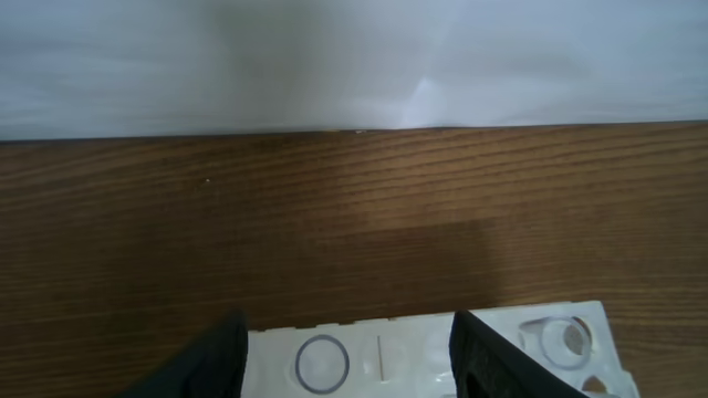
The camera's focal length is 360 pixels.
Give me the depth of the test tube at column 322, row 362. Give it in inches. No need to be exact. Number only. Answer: 6
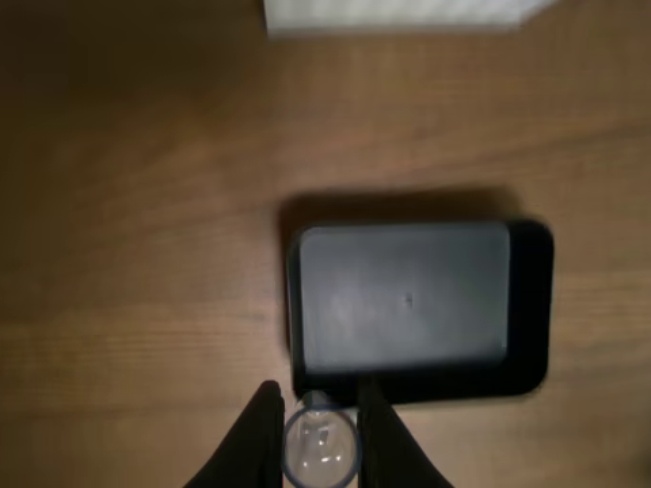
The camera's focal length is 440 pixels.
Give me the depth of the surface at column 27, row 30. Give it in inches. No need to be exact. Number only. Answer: 11
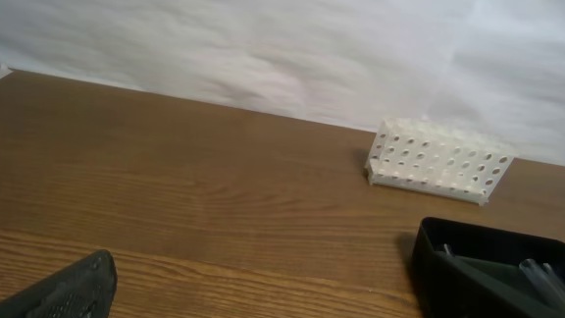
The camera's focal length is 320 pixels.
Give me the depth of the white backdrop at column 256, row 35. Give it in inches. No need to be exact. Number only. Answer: 22
